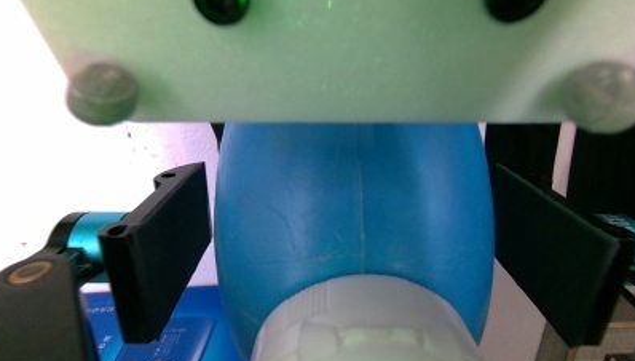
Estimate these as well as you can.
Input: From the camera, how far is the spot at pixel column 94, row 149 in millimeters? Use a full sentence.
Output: Along the camera's viewing axis, the spot at pixel column 94, row 149 is 280mm out.
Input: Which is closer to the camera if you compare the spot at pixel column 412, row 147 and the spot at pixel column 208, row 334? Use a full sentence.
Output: Between the spot at pixel column 412, row 147 and the spot at pixel column 208, row 334, the one that comes first in depth is the spot at pixel column 412, row 147.
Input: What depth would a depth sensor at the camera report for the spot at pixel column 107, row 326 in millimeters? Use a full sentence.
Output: The depth of the spot at pixel column 107, row 326 is 281mm.
